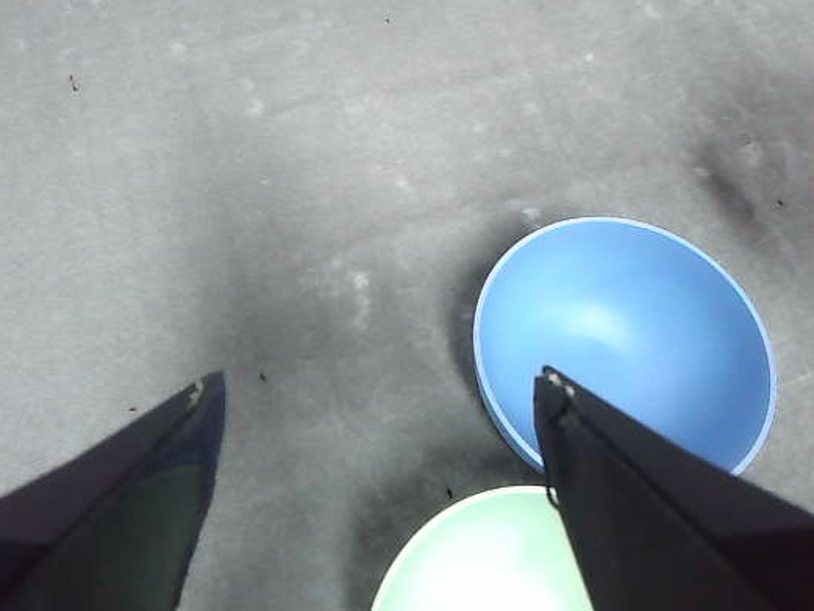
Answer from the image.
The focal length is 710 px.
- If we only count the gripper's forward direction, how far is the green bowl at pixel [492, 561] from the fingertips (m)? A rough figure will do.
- 0.17 m
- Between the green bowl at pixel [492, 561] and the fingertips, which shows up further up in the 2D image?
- The fingertips
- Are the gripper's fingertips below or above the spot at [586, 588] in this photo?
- Above
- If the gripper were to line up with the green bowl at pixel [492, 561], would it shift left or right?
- Right
